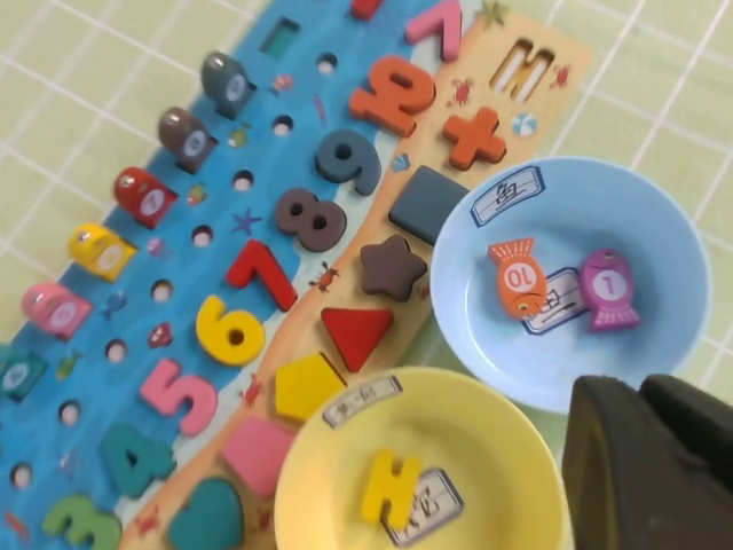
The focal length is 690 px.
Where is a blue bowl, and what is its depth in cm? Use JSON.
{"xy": [578, 206], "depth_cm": 33.8}
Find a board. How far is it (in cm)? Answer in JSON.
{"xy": [100, 384], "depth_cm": 35.0}
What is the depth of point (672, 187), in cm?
36.1
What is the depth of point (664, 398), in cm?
10.4
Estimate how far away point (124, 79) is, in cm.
41.2
